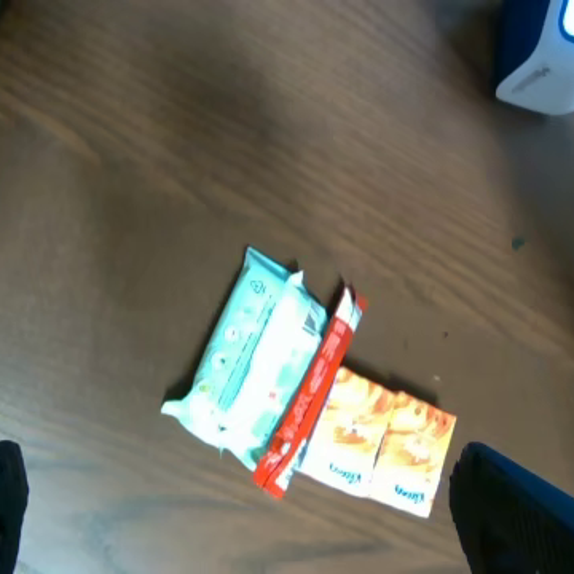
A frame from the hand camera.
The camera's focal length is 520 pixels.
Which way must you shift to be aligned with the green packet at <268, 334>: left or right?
Right, I think.
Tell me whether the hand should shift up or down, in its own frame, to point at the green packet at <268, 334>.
Shift down.
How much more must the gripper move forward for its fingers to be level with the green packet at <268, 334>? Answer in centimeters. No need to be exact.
22 cm more.
